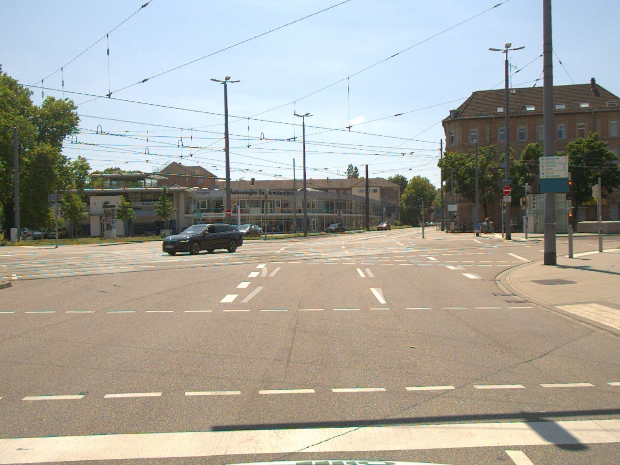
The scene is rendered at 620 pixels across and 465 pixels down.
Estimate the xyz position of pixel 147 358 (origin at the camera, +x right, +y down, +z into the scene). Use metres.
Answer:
(-1.90, 1.40, 7.33)

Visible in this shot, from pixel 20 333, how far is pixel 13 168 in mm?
63167

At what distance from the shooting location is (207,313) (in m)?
11.2

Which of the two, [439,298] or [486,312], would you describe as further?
[439,298]

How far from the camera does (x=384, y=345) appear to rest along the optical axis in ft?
26.9

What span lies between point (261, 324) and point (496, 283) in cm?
911

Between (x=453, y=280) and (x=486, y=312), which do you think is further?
(x=453, y=280)

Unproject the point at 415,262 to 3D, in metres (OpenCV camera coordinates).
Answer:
(4.13, 1.11, 24.54)

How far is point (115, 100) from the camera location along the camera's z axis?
21064 millimetres

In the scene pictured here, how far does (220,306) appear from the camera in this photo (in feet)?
40.5

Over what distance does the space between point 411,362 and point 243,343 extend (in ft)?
7.56

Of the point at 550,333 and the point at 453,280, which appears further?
the point at 453,280

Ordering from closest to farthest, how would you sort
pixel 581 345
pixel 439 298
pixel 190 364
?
pixel 190 364, pixel 581 345, pixel 439 298

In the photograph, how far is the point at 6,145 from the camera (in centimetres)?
6592

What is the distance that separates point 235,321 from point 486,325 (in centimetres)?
400

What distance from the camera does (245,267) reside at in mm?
21679

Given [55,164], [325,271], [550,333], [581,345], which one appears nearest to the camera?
[581,345]

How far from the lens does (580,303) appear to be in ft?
40.7

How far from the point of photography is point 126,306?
12.2m

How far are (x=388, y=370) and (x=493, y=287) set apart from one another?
9.88 m

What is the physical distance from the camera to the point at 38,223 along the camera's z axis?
256ft

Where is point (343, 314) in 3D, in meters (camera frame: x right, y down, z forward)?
(0.58, 1.39, 11.09)

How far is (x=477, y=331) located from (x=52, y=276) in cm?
1376
